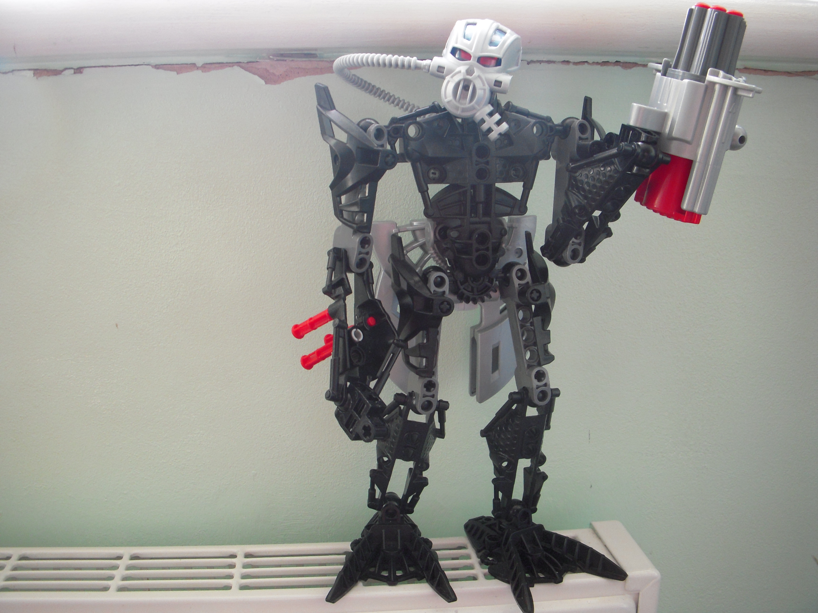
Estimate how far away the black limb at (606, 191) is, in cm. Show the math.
Edge pixels: (630, 125), (545, 256)
True size ≈ 5.8 cm
Size in the image = √((630 − 545)² + (256 − 125)²) = 156 px
Focal length ≈ 900 px
Depth = focal length × true size / size in the image = 900 × 5.8 / 156 = 33.5 cm
